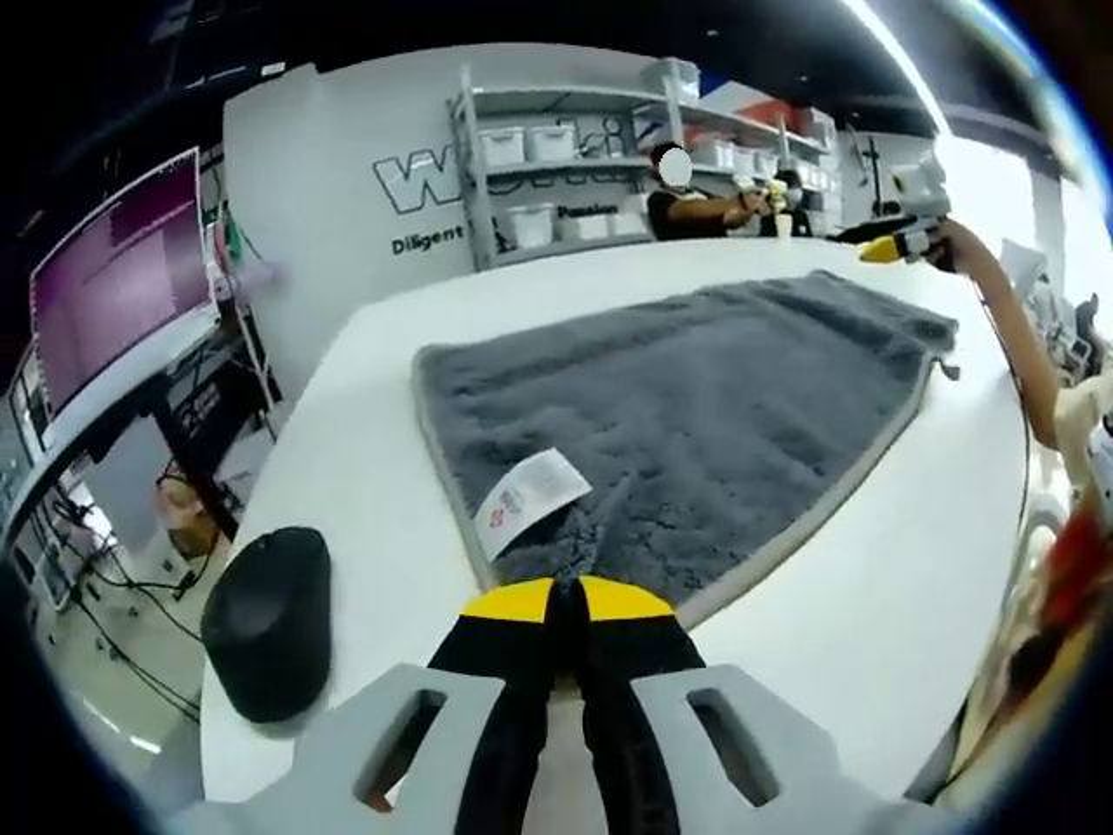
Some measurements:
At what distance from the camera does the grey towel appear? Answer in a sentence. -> It's 191 mm away.
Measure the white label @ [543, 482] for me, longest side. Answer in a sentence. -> My estimate is 48 mm.
